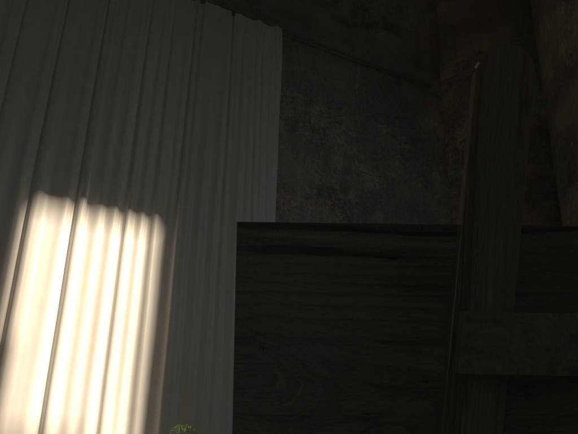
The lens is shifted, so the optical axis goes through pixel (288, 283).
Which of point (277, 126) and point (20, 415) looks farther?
point (277, 126)

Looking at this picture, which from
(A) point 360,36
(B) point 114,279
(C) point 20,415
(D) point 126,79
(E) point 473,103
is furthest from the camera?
(A) point 360,36

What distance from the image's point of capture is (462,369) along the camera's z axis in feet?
1.24

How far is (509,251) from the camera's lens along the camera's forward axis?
39 centimetres

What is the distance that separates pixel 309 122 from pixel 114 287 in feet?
15.7

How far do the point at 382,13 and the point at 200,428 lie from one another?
9530 millimetres

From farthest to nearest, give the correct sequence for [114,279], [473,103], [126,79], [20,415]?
[126,79] > [114,279] > [20,415] > [473,103]

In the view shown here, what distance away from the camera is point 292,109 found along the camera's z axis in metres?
9.20

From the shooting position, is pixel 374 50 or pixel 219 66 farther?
pixel 374 50

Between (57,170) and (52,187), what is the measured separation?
0.27 meters

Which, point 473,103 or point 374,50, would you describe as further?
point 374,50

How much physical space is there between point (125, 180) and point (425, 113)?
262 inches

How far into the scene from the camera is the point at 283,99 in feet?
30.1

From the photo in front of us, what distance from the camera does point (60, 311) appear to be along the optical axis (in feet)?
21.5

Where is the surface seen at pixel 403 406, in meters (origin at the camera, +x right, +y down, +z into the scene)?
(0.09, 0.10, 0.40)

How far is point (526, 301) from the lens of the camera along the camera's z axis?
399 millimetres

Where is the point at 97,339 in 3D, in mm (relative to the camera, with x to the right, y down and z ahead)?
(-2547, 742, 6613)

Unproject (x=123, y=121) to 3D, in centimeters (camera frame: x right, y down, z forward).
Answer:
(-252, -247, 756)

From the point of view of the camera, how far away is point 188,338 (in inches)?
280

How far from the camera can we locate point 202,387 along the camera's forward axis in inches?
276

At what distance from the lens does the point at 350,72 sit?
33.0 feet

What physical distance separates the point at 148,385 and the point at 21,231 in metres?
2.67

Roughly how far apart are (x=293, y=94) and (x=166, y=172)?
316 cm
